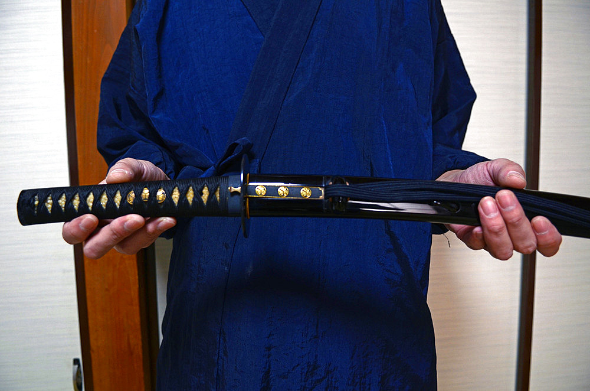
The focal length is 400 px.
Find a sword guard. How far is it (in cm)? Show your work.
Position in the image: (243, 195)
Edges: (244, 153), (245, 237)
Span in pixels = √((245 − 244)² + (237 − 153)²) = 84 px
True span ≈ 7.8 cm
Distance from the camera = focal length × true span / span in pixels = 400 × 7.8 / 84 = 37.1 cm
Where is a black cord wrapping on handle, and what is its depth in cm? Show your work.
Position in the image: (125, 199)
Edges: (17, 207), (228, 194)
Span in pixels = √((228 − 17)² + (207 − 194)²) = 211 px
True span ≈ 21.5 cm
Distance from the camera = focal length × true span / span in pixels = 400 × 21.5 / 211 = 40.8 cm
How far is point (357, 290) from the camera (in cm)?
42.9
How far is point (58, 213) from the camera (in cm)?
41.3
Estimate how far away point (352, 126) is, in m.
0.459
